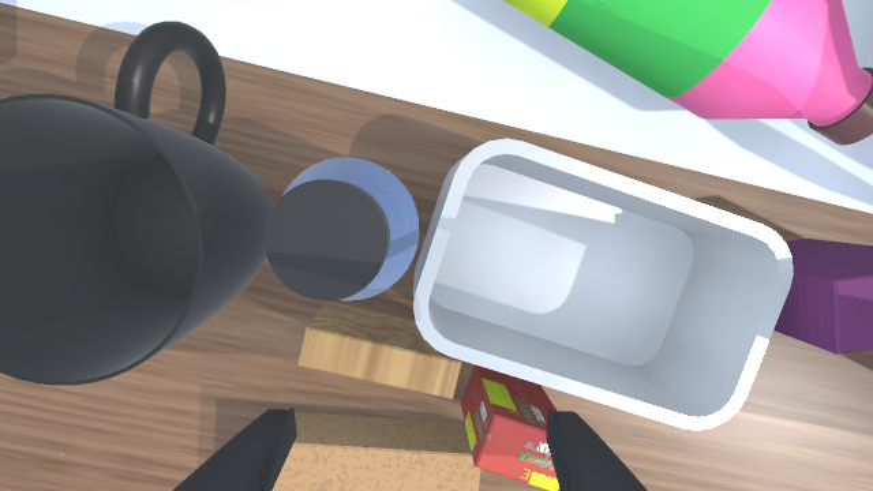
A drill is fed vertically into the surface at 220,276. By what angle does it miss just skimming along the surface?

1 deg

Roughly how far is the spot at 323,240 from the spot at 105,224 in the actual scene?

161 millimeters

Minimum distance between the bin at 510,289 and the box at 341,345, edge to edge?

5 millimeters

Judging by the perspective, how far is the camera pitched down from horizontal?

84 deg

